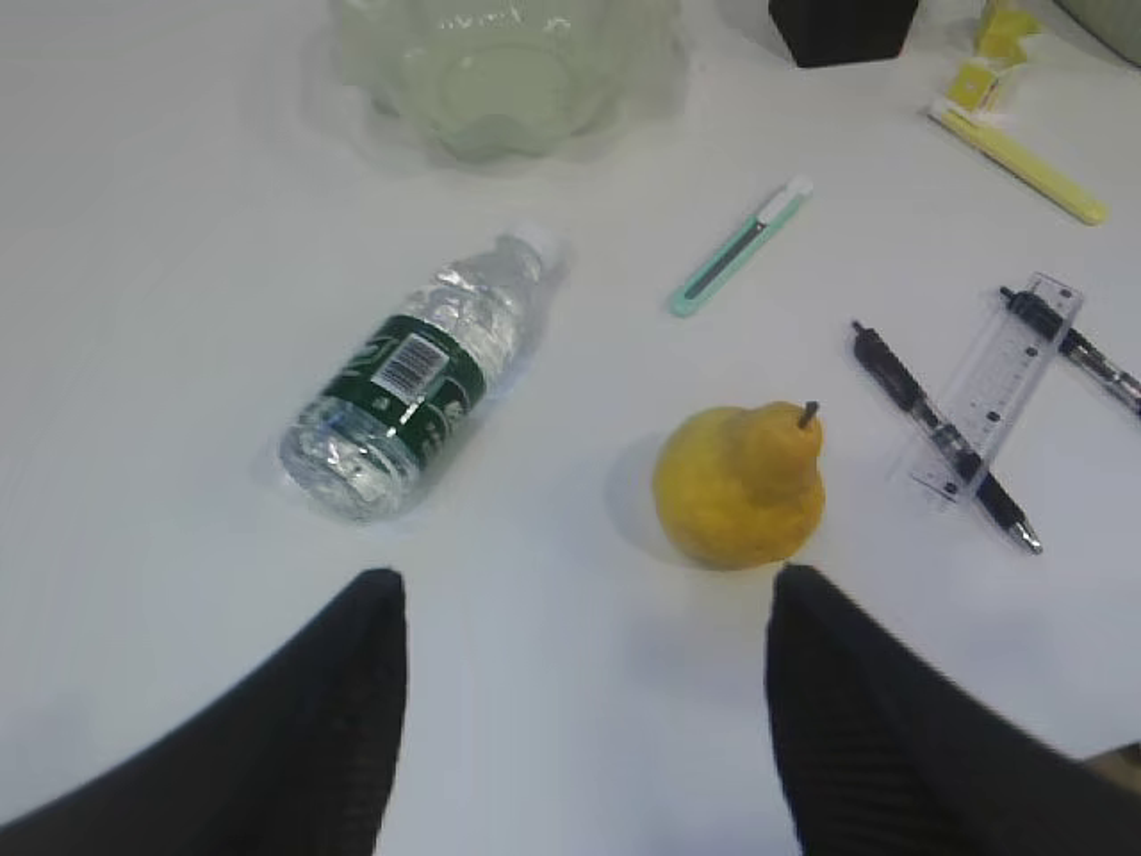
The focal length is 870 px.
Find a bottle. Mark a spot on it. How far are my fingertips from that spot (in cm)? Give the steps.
Where the fingertips would meet: at (588, 630), depth ≈ 12.0 cm
Bottle: at (362, 444), depth ≈ 37.6 cm
Forward = object depth − fingertip depth = 37.6 − 12.0 = 25.6 cm
Right of the fingertips ≈ -9.2 cm
Down from the fingertips ≈ -1.2 cm
Distance = √(forward² + right² + down²) = √(25.6² + (-9.2)² + (-1.2)²) = 27.2 cm
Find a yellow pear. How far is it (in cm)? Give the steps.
Position in the image: (738, 489)
Edges: (653, 490), (820, 483)
Size in the image = √((820 − 653)² + (490 − 483)²) = 167 px
Real size ≈ 7.1 cm
Depth = focal length × real size / size in the image = 870 × 7.1 / 167 = 37.0 cm
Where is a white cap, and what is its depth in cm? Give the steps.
Position in the image: (537, 236)
Edges: (521, 224), (562, 263)
Size in the image = √((562 − 521)² + (263 − 224)²) = 57 px
Real size ≈ 3.1 cm
Depth = focal length × real size / size in the image = 870 × 3.1 / 57 = 47.3 cm
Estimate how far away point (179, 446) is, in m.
0.435
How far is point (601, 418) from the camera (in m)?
0.447
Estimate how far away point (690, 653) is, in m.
0.383
